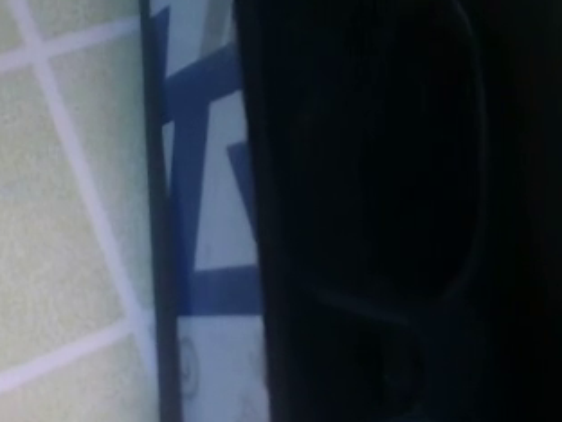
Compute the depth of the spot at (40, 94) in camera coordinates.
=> 0.181m
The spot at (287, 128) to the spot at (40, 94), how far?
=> 0.047m
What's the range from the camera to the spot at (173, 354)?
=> 0.181m
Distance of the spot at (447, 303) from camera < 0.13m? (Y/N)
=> N
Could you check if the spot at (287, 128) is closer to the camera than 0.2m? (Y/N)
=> Y
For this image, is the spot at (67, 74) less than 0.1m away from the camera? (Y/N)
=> N
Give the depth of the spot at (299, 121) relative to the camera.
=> 0.161m
